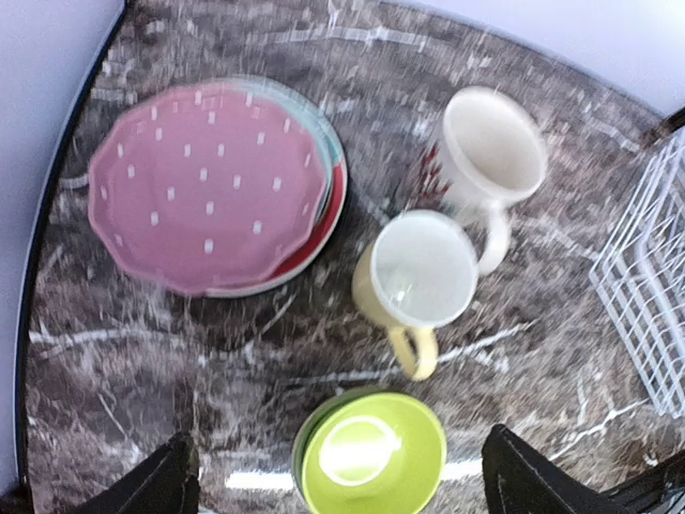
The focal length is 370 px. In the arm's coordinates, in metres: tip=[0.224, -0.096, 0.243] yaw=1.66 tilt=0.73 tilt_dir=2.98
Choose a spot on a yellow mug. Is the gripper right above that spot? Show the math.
Yellow mug: pixel (414, 278)
Where the gripper would land: (284, 393)
Offset right in the picture ≈ 0.090 m
Offset up in the picture ≈ 0.087 m
Picture right, in the arm's axes = (cos(yaw), sin(yaw)) = (cos(1.66), sin(1.66)) = (-0.089, 0.996)
Picture up, in the arm's axes = (-sin(yaw), cos(yaw)) = (-0.996, -0.089)
Move = offset right · picture right + offset up · picture up = 0.090 · (-0.089, 0.996) + 0.087 · (-0.996, -0.089) = (-0.095, 0.082) m
New position = tip + move = (0.224, -0.096) + (-0.095, 0.082) = (0.129, -0.014) m
Length of the move = √((-0.095)² + 0.082²) = 0.125 m
Lined up (within 0.02 m)? 0.125 ≥ 0.02, so no
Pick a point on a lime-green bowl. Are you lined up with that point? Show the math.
Lime-green bowl: pixel (375, 455)
Where the gripper would land: (284, 393)
Offset right in the picture ≈ 0.073 m
Offset up in the picture ≈ -0.054 m
Picture right, in the arm's axes = (cos(yaw), sin(yaw)) = (cos(1.66), sin(1.66)) = (-0.089, 0.996)
Picture up, in the arm's axes = (-sin(yaw), cos(yaw)) = (-0.996, -0.089)
Move = offset right · picture right + offset up · picture up = 0.073 · (-0.089, 0.996) + (-0.054) · (-0.996, -0.089) = (0.047, 0.078) m
New position = tip + move = (0.224, -0.096) + (0.047, 0.078) = (0.271, -0.018) m
Length of the move = √(0.047² + 0.078²) = 0.091 m
Lined up (within 0.02 m)? 0.091 ≥ 0.02, so no
